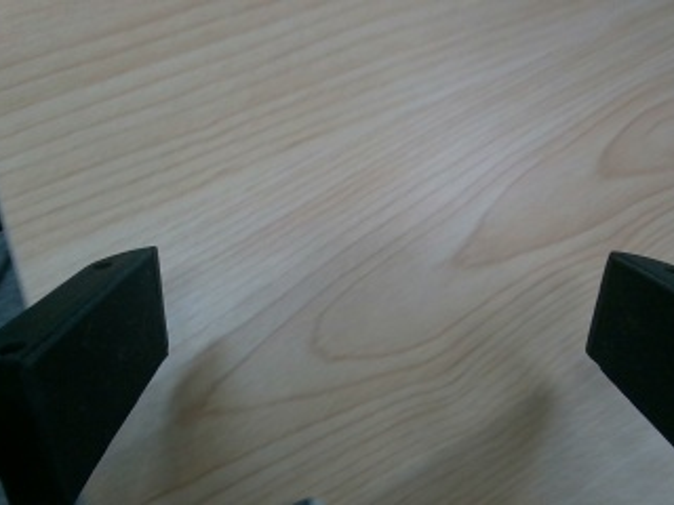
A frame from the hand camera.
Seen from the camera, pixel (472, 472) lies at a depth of 4 inches.
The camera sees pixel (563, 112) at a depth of 6 inches.
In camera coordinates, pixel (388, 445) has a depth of 4 inches.
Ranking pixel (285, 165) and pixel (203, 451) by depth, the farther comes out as pixel (285, 165).
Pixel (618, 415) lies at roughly 4 inches from the camera.
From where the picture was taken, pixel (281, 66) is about 6 inches away.
